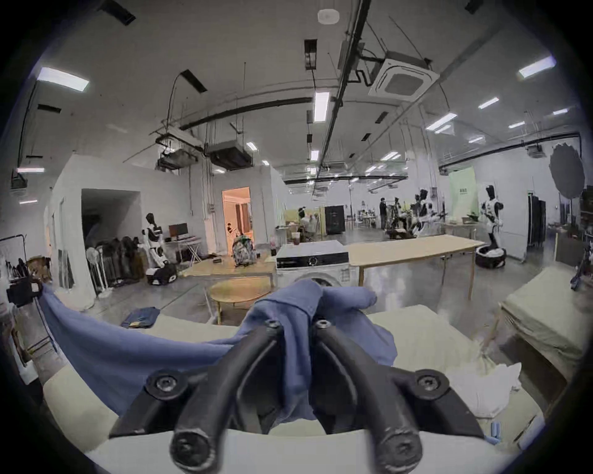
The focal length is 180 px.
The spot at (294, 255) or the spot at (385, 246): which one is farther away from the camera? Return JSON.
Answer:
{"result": "spot at (385, 246)"}
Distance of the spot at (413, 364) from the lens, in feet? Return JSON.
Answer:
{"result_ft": 1.5}
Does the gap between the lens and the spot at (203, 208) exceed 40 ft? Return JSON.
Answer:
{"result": false}
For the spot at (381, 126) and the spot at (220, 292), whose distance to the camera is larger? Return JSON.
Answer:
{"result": "spot at (381, 126)"}
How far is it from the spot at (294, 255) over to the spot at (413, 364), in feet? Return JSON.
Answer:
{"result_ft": 3.6}
